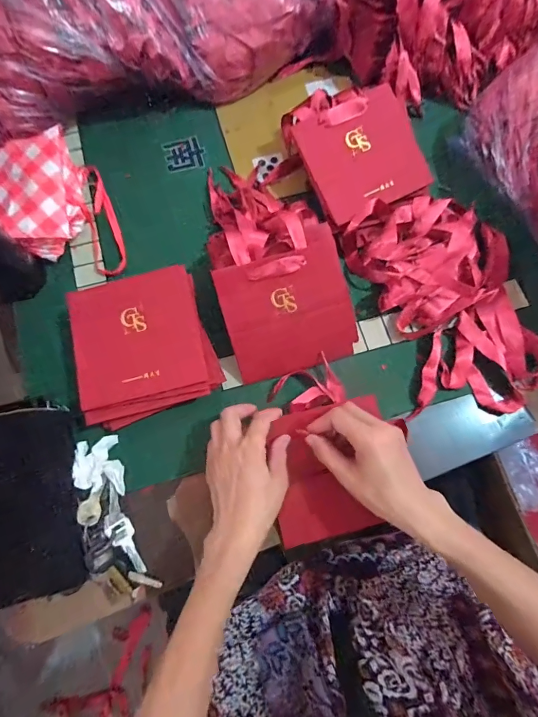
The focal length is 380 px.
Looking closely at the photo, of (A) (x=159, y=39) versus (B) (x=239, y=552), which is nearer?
(B) (x=239, y=552)

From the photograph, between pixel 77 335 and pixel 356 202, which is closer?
pixel 77 335

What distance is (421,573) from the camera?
18.49 inches

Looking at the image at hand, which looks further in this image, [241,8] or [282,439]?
[241,8]

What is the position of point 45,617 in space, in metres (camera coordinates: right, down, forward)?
(-0.468, 0.541, 0.794)

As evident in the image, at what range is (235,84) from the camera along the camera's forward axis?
545 mm

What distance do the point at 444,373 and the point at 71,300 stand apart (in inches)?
17.65

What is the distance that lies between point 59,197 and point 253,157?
268 millimetres

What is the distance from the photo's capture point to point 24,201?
0.468 metres

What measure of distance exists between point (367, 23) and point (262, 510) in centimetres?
63.0

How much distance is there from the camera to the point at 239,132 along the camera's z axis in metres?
0.560

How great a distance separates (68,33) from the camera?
44.2 cm

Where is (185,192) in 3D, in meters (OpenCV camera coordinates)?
(-0.129, -0.254, 0.583)

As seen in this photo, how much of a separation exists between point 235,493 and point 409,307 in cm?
29.5

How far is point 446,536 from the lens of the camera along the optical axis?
341 mm

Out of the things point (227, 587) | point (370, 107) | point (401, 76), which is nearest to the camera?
point (227, 587)

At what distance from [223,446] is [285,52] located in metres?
0.542

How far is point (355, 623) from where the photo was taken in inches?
17.82

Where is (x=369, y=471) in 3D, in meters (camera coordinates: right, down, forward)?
(0.093, 0.105, 0.351)

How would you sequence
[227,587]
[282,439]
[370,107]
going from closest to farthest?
[227,587] → [282,439] → [370,107]

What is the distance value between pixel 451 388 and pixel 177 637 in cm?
37.3

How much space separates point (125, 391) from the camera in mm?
414

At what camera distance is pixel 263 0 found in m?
0.483
